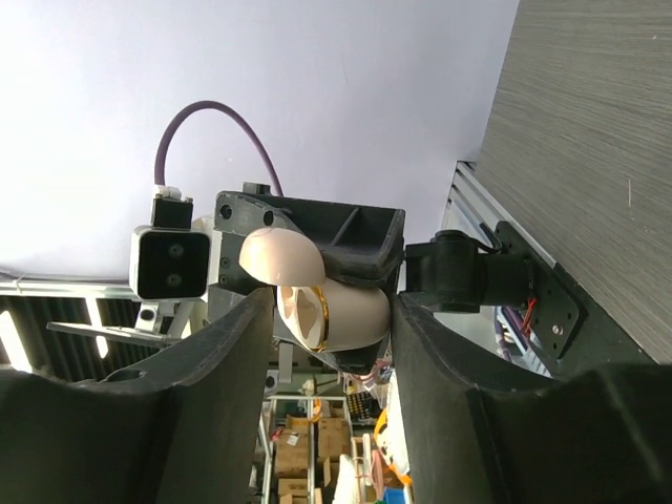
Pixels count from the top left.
- Along the viewing direction, how far away is point (387, 138) in cm? No need to be exact.
- Its depth is about 69 cm.
- Depth-wise, how much farther is point (313, 167) than point (470, 469) in cm? No need to be exact.
- Point (313, 167) is farther by 65 cm.
- Assess if point (362, 339) is at a larger distance from the camera than point (341, 413).
- no
- Estimate depth: point (204, 180). I need it in cm. No need to be exact.
- Depth: 71 cm.
